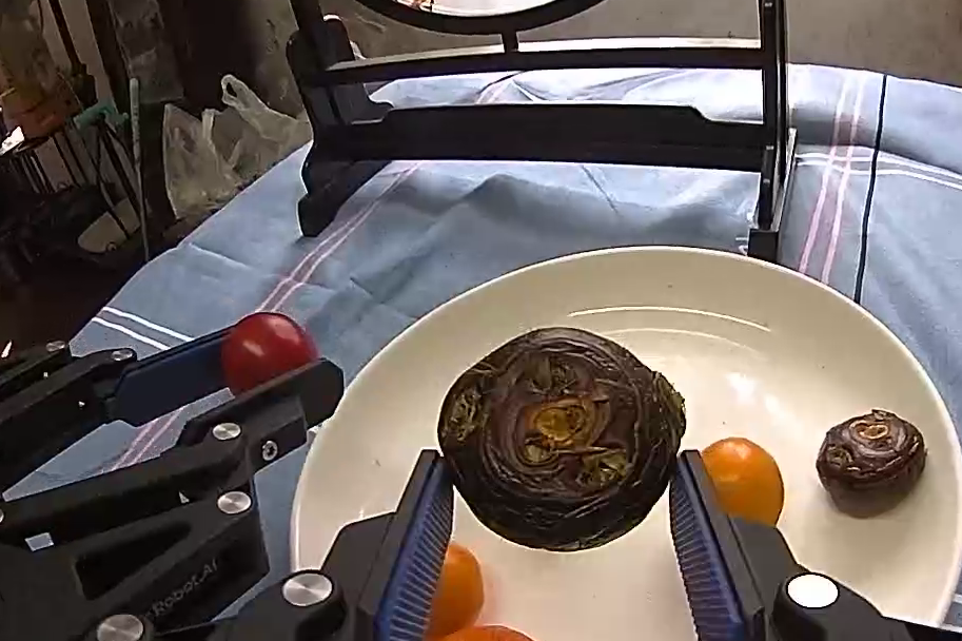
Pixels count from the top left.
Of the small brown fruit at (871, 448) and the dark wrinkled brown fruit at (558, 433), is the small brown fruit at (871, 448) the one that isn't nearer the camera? yes
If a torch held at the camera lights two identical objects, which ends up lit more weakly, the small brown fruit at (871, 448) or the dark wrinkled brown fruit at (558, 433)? the small brown fruit
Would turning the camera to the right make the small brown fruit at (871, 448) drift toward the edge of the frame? no
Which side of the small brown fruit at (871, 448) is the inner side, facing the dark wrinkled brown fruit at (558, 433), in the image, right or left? left
